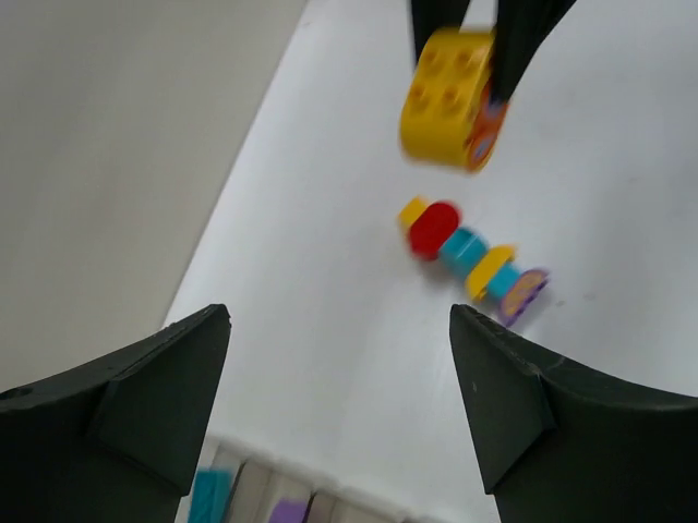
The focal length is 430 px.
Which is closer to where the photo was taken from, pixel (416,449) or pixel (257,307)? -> pixel (416,449)
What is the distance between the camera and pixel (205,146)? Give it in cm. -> 62.3
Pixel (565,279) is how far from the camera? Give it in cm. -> 42.5
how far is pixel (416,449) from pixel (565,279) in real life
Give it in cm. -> 22.4
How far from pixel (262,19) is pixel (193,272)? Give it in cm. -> 42.8
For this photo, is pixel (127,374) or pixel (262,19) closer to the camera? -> pixel (127,374)
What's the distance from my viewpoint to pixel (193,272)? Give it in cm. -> 61.1
